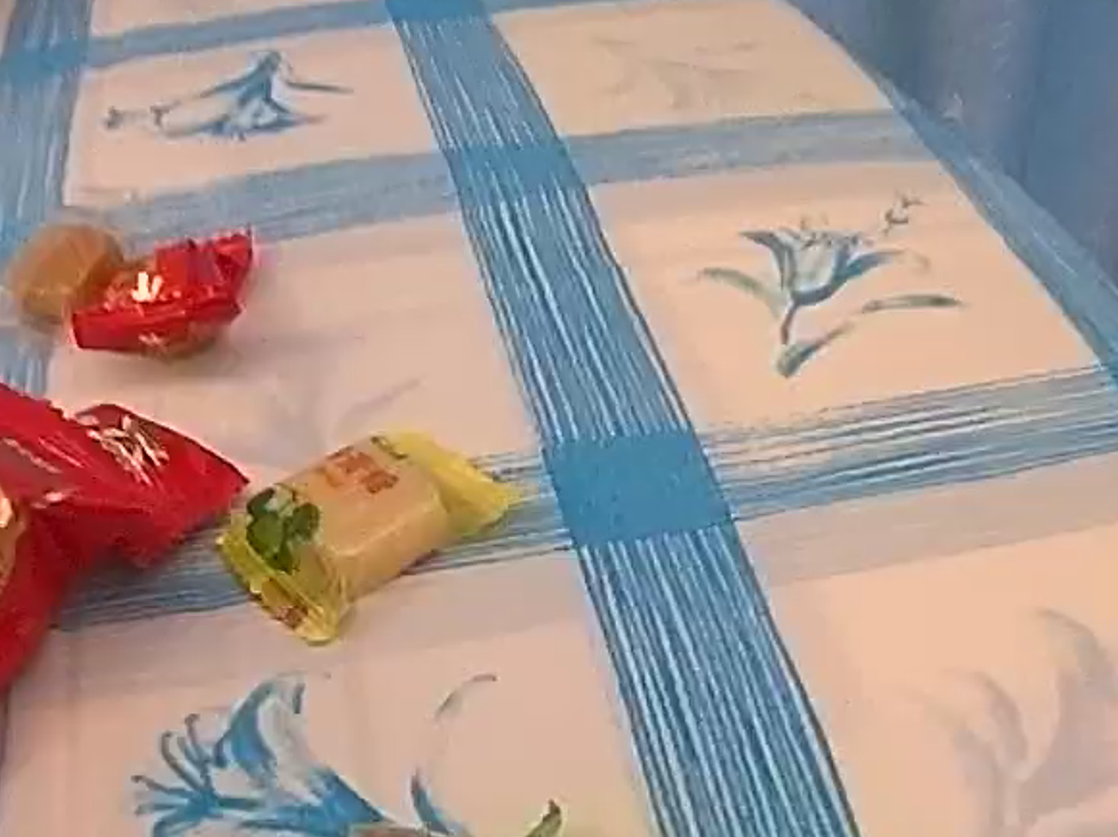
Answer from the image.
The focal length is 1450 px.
(1) if the fingers only open to 1 centimetre, is the yellow-green candy located at (358,528) narrow enough for them?
Solution: No
(2) Centring the small red candy located at (166,297) horizontally in the frame: does it need to travel right or left?
Solution: Right
(3) The brown candy located at (60,258) doesn't move. Which way, right or left, does the yellow-green candy located at (358,528) need to travel in the image to reach it?
Solution: Left
(4) with the small red candy located at (166,297) as reference, is the yellow-green candy located at (358,528) up or down in the image
Solution: Down
(5) To get the brown candy located at (60,258) to the yellow-green candy located at (358,528), which way does it have to go in the frame: down or up?
Solution: Down
